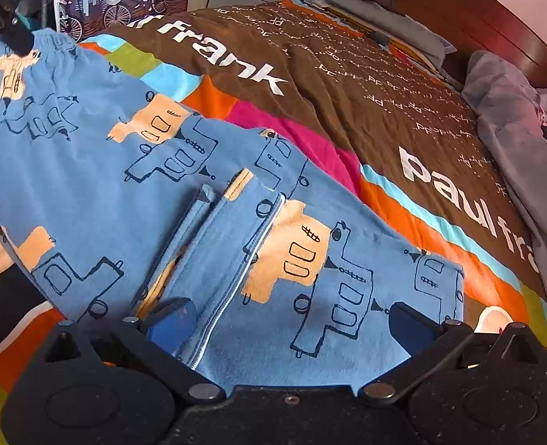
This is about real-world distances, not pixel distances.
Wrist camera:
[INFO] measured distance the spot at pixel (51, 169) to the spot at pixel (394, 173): 323 mm
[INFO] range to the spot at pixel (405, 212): 280 mm
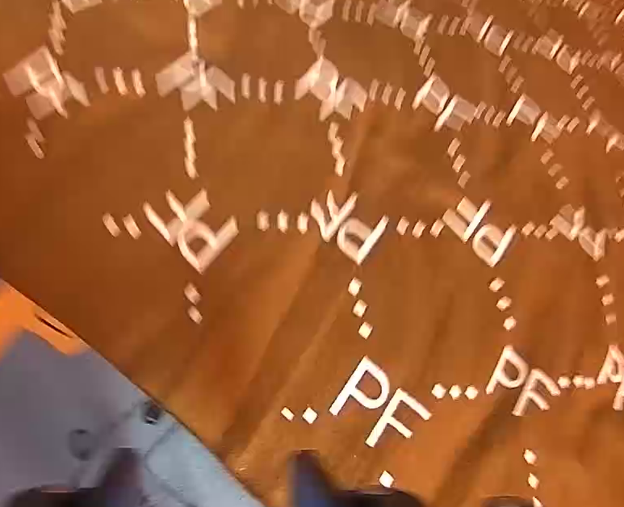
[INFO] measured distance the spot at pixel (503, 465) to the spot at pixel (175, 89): 216 mm
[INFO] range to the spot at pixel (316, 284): 237 mm
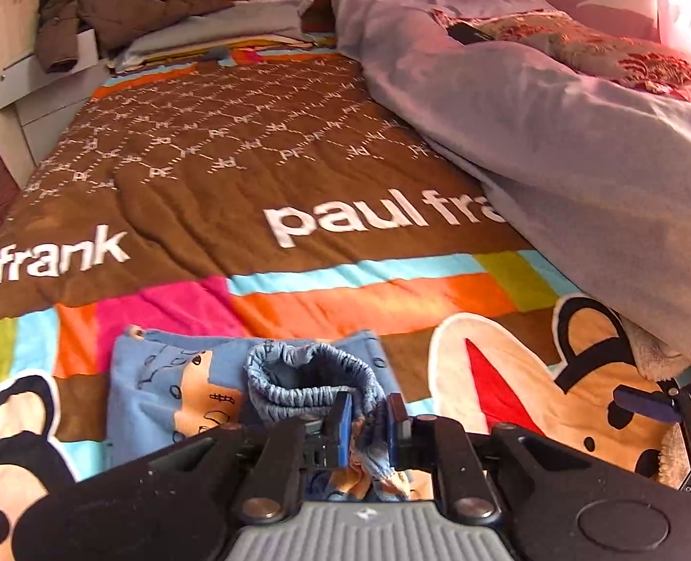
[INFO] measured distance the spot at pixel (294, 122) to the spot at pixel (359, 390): 548 mm
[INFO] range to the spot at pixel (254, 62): 886 mm
